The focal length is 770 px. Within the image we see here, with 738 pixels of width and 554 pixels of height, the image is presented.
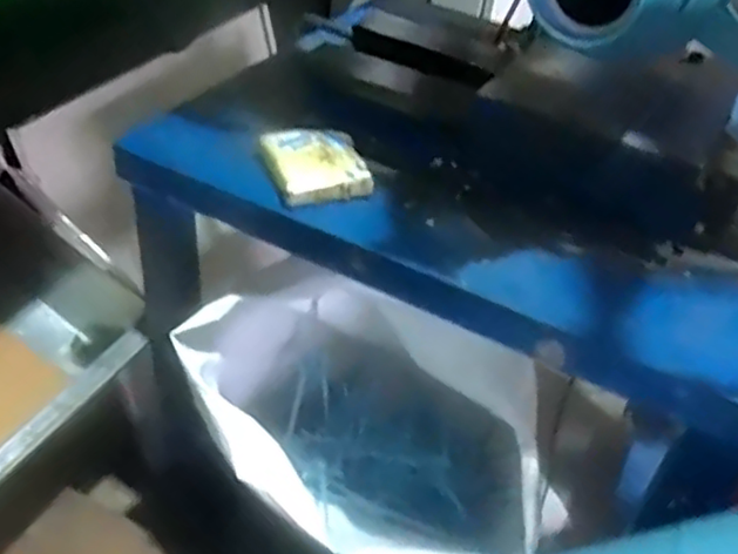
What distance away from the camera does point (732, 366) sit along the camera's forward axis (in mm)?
595

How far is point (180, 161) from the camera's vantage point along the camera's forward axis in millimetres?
719

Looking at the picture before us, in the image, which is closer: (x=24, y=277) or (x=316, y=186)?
(x=316, y=186)

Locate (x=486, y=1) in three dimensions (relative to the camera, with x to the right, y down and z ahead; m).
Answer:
(0.217, -0.510, 1.420)

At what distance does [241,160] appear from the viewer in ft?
2.38

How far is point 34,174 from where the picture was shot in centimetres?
97.3

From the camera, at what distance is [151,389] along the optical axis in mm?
1151

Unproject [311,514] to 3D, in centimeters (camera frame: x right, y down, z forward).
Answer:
(-5.7, 23.6, 76.0)

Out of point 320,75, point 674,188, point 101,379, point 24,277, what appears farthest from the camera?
point 24,277

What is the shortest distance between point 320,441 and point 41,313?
452 millimetres

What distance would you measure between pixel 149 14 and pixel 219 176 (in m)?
0.30

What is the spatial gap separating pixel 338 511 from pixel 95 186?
533mm

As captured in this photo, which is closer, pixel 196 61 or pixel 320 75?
pixel 320 75

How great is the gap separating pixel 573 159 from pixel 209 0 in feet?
1.98

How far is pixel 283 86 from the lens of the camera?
795 millimetres

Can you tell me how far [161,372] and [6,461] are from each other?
0.36 m

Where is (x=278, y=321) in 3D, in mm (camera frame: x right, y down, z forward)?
(-120, 58, 1016)

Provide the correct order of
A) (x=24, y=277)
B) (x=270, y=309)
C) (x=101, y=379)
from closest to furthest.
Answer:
(x=101, y=379), (x=270, y=309), (x=24, y=277)

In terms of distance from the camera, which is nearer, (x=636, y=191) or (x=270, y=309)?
(x=636, y=191)

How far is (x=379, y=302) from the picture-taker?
3.324ft

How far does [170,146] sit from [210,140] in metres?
0.04

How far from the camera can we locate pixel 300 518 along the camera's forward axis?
74.8cm

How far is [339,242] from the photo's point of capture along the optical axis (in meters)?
0.68
